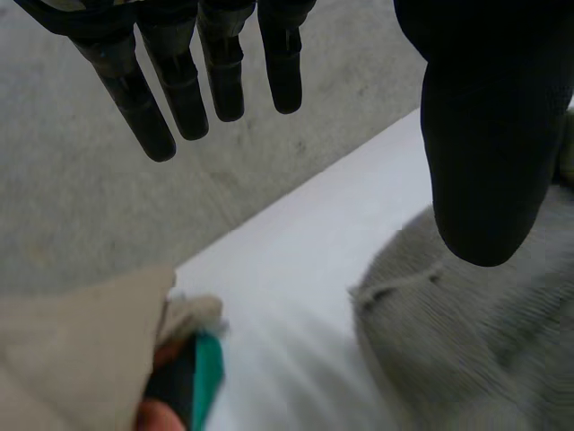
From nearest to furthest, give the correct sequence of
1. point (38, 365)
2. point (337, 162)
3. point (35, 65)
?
point (38, 365) < point (35, 65) < point (337, 162)

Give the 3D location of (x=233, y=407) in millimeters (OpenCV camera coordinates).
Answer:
(-42, 148, 274)

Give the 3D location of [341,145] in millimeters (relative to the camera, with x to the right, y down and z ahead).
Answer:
(122, -169, 807)

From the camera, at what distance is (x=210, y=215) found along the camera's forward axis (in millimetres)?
701

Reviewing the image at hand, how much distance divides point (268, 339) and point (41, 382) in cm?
17.7

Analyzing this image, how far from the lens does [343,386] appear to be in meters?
0.243

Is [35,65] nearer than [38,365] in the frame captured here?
No

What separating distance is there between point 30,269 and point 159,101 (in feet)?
1.188

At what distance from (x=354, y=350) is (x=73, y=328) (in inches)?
8.01

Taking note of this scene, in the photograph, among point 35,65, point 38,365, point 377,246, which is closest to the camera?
point 38,365

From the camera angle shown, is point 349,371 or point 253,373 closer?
point 349,371

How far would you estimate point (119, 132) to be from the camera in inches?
24.25

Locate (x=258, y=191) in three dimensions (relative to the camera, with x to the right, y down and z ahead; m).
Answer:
(-0.061, -0.056, 0.737)

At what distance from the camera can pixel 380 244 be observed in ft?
1.242

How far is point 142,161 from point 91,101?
12.5 cm

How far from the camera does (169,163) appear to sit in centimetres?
65.7

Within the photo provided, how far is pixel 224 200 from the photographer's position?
0.710 meters

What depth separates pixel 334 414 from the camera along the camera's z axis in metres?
0.227

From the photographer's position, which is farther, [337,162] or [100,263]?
[337,162]

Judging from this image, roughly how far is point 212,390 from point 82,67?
563mm

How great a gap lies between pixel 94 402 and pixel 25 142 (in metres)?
0.516

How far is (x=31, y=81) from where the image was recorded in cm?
55.5

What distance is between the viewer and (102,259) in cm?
62.8
